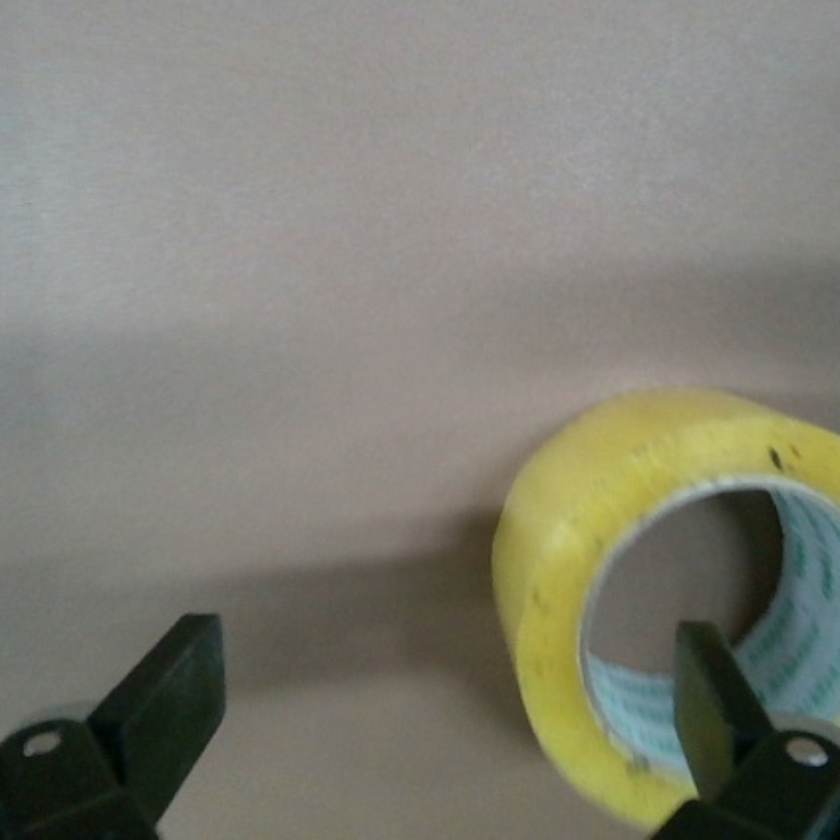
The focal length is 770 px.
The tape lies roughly 11 centimeters from the fingertips.
